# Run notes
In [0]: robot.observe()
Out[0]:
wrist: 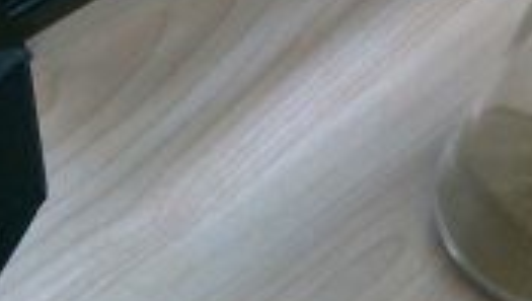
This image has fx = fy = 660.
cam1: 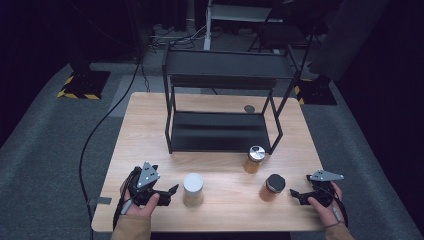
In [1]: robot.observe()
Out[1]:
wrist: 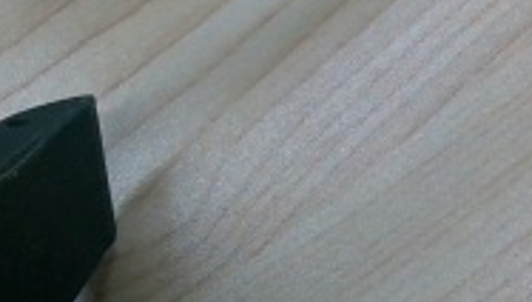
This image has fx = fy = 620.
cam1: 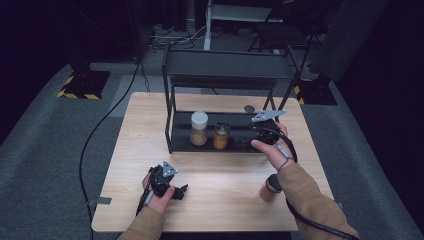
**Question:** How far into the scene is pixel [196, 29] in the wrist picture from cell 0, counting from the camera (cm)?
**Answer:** 23

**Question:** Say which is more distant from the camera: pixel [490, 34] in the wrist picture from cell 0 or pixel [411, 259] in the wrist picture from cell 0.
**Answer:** pixel [490, 34] in the wrist picture from cell 0

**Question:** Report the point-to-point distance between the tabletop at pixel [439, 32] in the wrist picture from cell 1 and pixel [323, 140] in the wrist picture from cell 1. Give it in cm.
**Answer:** 3

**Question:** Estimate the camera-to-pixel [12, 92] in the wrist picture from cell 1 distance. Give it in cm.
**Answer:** 11

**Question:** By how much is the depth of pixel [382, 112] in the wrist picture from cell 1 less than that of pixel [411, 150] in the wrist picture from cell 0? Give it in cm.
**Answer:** 10

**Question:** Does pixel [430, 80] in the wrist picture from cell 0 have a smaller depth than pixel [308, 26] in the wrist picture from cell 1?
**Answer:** Nope

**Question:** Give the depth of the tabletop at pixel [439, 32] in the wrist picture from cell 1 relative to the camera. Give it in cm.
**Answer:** 10

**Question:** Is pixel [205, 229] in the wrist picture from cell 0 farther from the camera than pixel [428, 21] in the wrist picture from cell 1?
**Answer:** Yep

